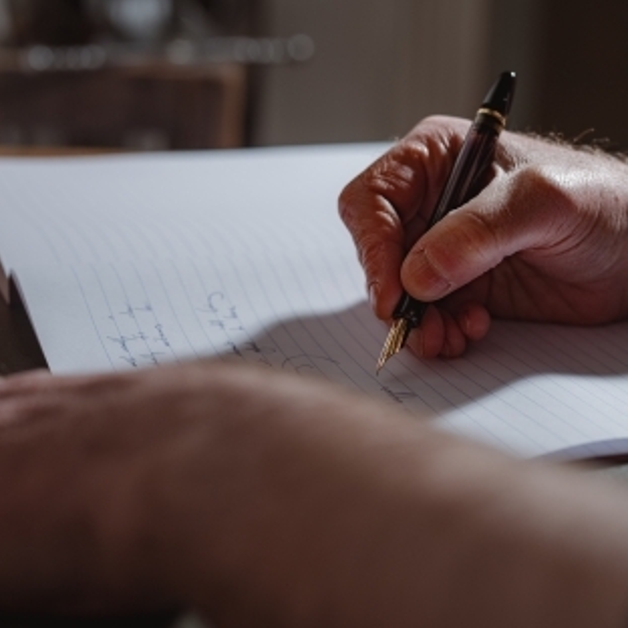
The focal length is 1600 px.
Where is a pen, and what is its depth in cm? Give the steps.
Pixel: (457, 196)
Edge pixels: (377, 373), (510, 75)
Span in pixels = sqrt((510 - 377)^2 + (373 - 75)^2) = 326 px
Actual span ≈ 12.0 cm
Distance from the camera = focal length * actual span / span in pixels = 1600 * 12.0 / 326 = 58.9 cm
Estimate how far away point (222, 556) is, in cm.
38.8
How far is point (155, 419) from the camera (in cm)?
41.3
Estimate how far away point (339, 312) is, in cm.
58.0
